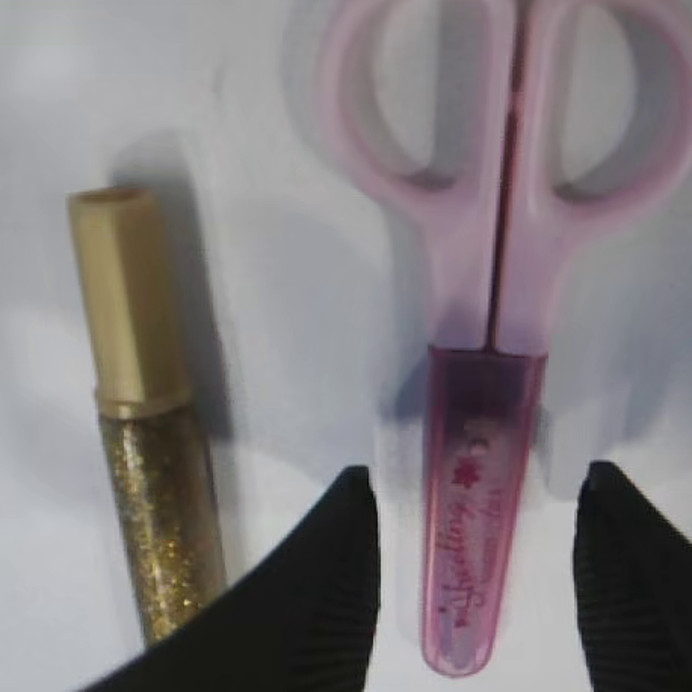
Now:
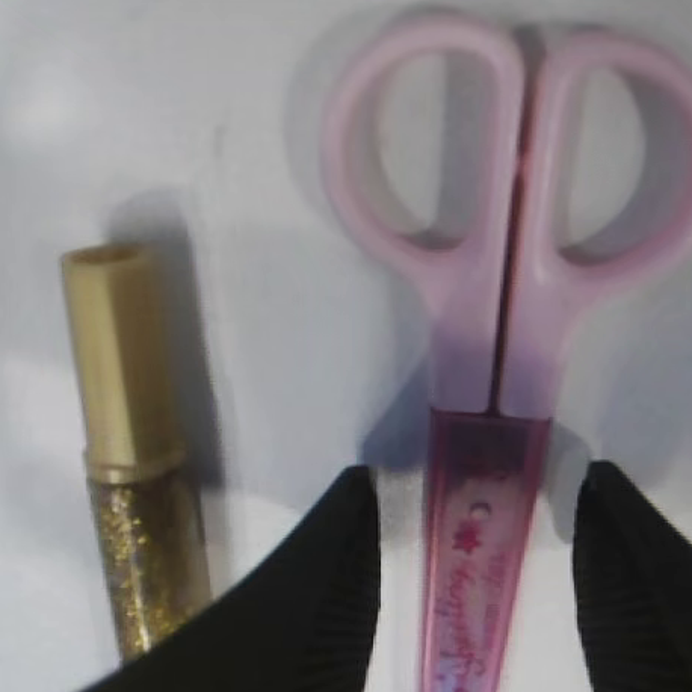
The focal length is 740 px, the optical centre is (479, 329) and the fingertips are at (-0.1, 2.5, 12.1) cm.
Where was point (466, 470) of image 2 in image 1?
[465, 408]
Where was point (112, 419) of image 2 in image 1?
[121, 356]
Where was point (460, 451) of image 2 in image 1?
[458, 387]
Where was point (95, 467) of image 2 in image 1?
[106, 404]
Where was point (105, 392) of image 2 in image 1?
[113, 329]
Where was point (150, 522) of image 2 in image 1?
[160, 457]
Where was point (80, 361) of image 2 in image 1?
[89, 300]
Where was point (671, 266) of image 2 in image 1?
[663, 204]
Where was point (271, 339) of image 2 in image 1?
[273, 281]
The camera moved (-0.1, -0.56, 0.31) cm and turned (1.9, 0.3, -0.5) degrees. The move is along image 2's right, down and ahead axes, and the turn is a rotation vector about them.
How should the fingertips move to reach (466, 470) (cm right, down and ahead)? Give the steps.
Same point in image 1: (465, 408)
Lens distortion: small
With the camera's turn undone = (465, 408) rotated by (-1.9, -0.3, 0.5) degrees = (460, 433)
Disparity in y = 433 - 470 = -37 px
Pixels from centre = 433 - 329 = 104 px
Depth = (focal length * move down - pixels from centre * move ahead) / disparity = (740 * (-0.56) - 104 * 0.31) / (-37) = (-414.4 - 32.24) / (-37) = -446.64 / (-37) = 12.1 cm
Right of the camera = (x - centre x) * depth / focal length = (466 - 479) * 12.1 / 740 = -0.2 cm
Down from the camera = (y - centre y) * depth / focal length = (470 - 329) * 12.1 / 740 = 2.3 cm
Offset = (right, down, depth) - fingertips = (-0.2, 2.3, 12.1) - (-0.1, 2.5, 12.1) = (-0.1, -0.2, 0.0) cm
Between the fingers? yes
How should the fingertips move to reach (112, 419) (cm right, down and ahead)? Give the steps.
Same point in image 1: (121, 356)
Lens distortion: small
With the camera's turn undone = (121, 356) rotated by (-1.9, -0.3, 0.5) degrees = (115, 378)
Disparity in y = 378 - 419 = -41 px
Pixels from centre = 378 - 329 = 49 px
Depth = (focal length * move down - pixels from centre * move ahead) / disparity = (740 * (-0.56) - 49 * 0.31) / (-41) = (-414.4 - 15.19) / (-41) = -429.59 / (-41) = 10.5 cm
Right of the camera = (x - centre x) * depth / focal length = (112 - 479) * 10.5 / 740 = -5.2 cm
Down from the camera = (y - centre y) * depth / focal length = (419 - 329) * 10.5 / 740 = 1.3 cm
Offset = (right, down, depth) - fingertips = (-5.2, 1.3, 10.5) - (-0.1, 2.5, 12.1) = (-5.1, -1.2, -1.6) cm
Between the fingers? no
